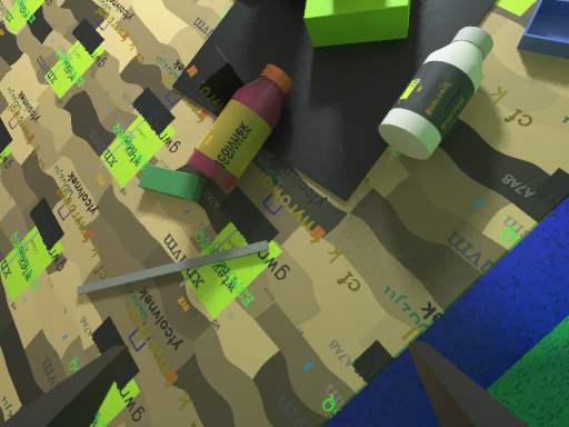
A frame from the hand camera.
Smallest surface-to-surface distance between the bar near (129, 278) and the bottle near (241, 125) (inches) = 2.2 in
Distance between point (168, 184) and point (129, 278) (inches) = 4.2 in
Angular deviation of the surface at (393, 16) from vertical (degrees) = 0 degrees
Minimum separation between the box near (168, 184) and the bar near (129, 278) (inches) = 2.3 in
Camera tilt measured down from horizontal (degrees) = 67 degrees
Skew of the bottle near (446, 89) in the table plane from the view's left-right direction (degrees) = 52 degrees
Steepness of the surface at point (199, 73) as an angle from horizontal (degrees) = 0 degrees
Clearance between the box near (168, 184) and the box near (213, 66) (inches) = 2.7 in
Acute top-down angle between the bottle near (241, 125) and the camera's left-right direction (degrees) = 53 degrees
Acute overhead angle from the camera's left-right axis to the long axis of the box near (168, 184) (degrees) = 18 degrees
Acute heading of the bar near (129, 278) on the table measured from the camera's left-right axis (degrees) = 10 degrees
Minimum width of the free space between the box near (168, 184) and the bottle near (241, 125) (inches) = 0.2 in
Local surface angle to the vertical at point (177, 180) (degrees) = 90 degrees
